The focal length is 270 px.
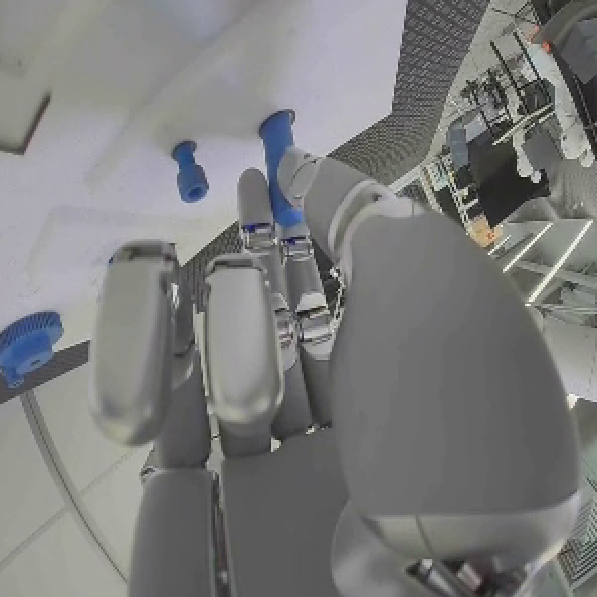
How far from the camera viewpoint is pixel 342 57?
11.3 cm

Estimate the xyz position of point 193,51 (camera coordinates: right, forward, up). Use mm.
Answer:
(-38, 72, 63)

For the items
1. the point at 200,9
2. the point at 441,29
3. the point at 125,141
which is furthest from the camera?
the point at 441,29

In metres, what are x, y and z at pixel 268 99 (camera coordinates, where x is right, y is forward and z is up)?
(-0.017, 0.116, 0.075)

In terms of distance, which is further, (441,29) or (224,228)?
(224,228)

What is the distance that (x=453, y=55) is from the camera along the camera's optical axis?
6.06 inches

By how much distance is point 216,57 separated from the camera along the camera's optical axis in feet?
0.262

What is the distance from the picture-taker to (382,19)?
0.097 metres

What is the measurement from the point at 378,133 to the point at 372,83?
102 millimetres

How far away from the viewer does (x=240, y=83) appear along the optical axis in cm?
9.7

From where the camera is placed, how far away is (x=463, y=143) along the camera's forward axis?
4.786 feet

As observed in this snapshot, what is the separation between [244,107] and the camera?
0.112 meters

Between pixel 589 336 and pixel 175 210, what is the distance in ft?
1.633

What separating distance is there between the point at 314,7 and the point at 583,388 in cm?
45.1

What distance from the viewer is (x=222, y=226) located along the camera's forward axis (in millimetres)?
243

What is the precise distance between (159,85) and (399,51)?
0.135 meters

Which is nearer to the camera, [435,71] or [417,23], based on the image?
[417,23]
